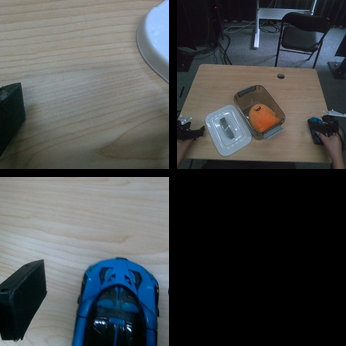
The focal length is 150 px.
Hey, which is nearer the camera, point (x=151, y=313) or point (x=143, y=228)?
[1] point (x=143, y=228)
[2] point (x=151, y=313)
2
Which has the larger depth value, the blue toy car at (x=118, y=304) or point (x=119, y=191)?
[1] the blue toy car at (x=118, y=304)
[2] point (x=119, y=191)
2
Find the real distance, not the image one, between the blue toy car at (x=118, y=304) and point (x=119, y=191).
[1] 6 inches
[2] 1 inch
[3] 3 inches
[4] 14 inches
1
